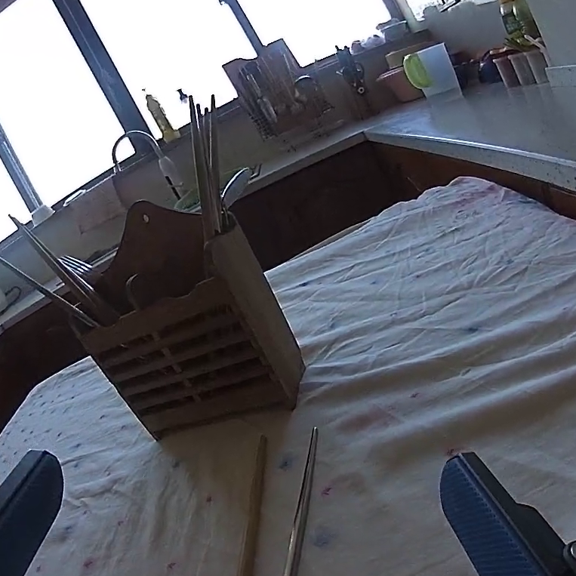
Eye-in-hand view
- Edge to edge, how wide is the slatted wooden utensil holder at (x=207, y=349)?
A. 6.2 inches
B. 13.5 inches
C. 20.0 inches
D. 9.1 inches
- A
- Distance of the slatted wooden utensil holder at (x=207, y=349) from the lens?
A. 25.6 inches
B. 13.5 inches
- B
